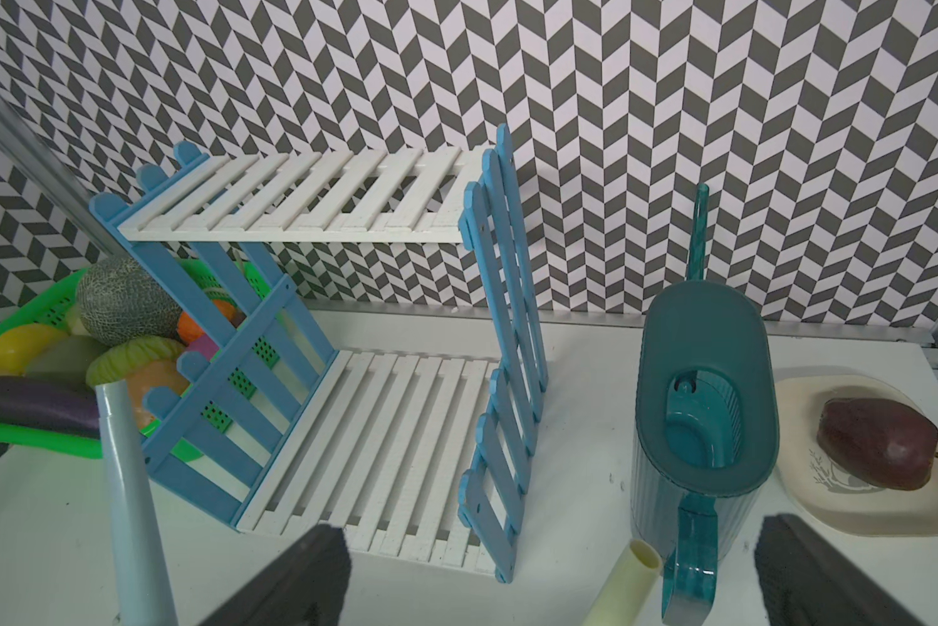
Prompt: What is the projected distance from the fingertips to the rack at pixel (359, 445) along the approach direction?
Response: It's 0.283 m.

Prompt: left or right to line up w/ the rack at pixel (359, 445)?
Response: Confirmed: left.

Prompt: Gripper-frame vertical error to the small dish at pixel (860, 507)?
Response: Shift 0.240 m down.

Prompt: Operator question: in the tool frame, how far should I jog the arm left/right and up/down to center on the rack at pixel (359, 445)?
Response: Shift 0.169 m left and 0.269 m down.

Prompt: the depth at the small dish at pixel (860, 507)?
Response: 0.371 m, roughly.

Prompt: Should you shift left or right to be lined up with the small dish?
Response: I'd say right.

